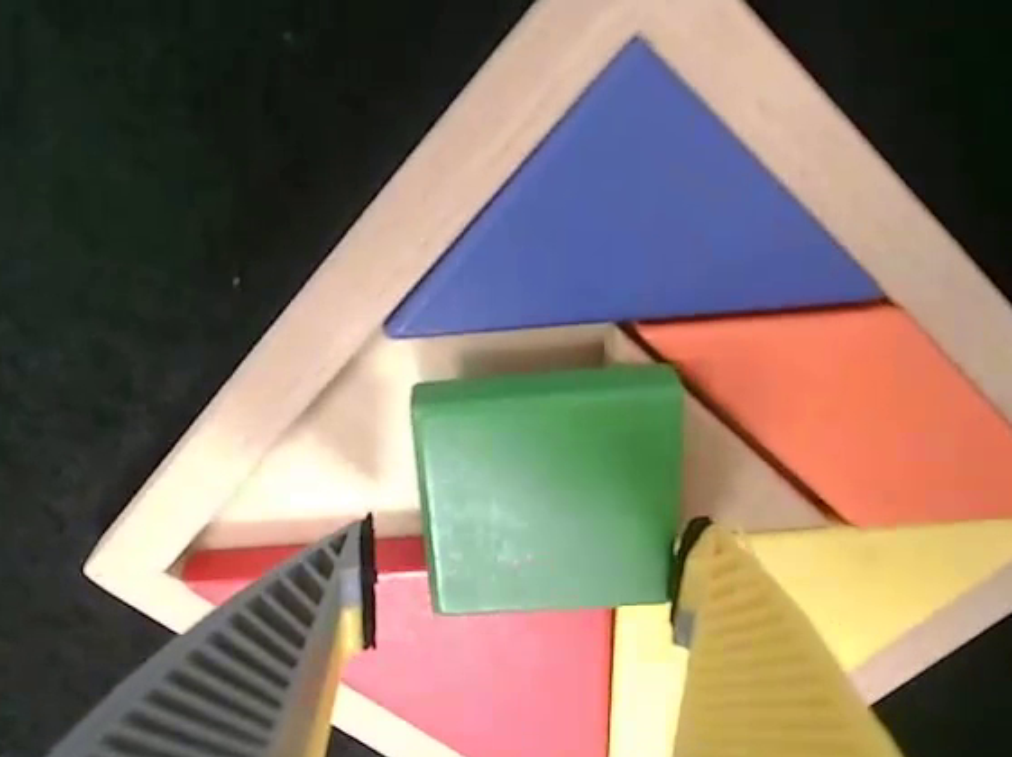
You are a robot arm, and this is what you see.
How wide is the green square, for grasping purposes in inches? roughly 1.4in
